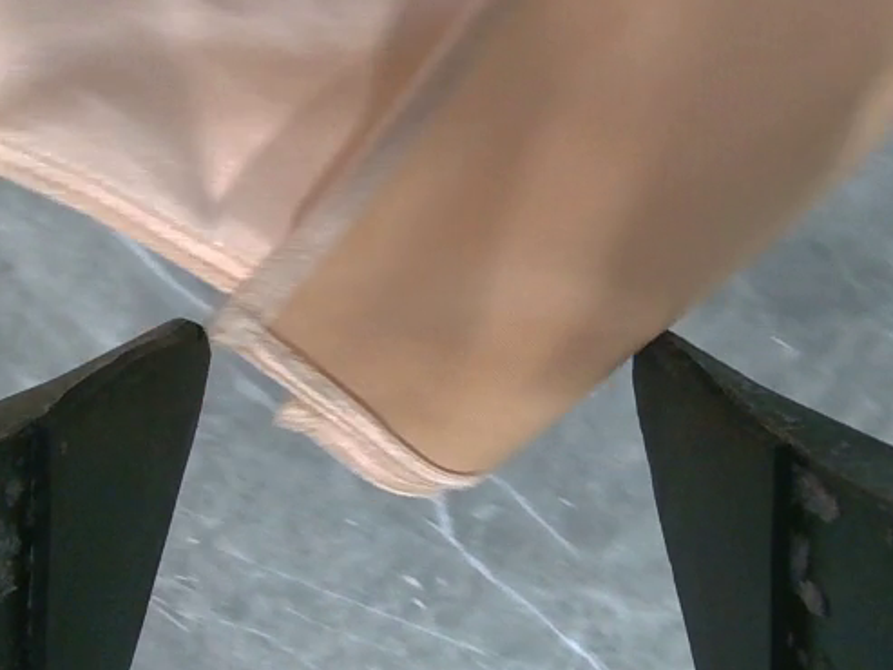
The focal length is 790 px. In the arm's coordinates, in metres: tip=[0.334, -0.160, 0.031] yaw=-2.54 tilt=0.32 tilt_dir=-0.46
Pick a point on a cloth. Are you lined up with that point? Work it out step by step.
Cloth: at (457, 58)
Going straight down, the gripper lands at: (418, 325)
Gap right in the image ≈ 0.005 m
Gap up in the image ≈ 0.052 m
Image right, in the arm's axes = (cos(yaw), sin(yaw)) = (cos(-2.54), sin(-2.54)) = (-0.824, -0.566)
Image up, in the arm's axes = (-sin(yaw), cos(yaw)) = (0.566, -0.824)
Move = gap right * image right + gap up * image up = 0.005 * (-0.824, -0.566) + 0.052 * (0.566, -0.824) = (0.025, -0.046) m
Goal = tip + move = (0.334, -0.160) + (0.025, -0.046) = (0.359, -0.206) m
Distance to move = sqrt(0.025^2 + (-0.046)^2) = 0.052 m
Lined up (within 0.02 m)? 0.052 >= 0.02, so no
